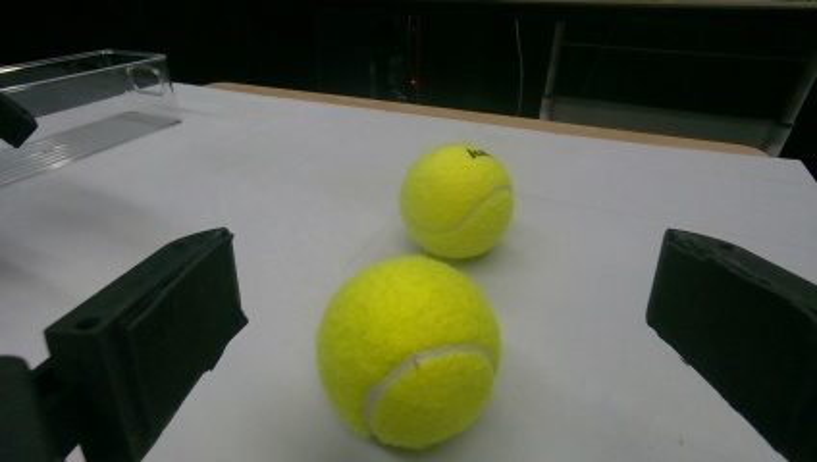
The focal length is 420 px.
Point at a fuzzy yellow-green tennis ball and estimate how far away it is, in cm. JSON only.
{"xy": [409, 330], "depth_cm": 12.5}
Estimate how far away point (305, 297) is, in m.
0.228
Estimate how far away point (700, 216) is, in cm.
29.2
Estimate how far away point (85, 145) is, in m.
0.407
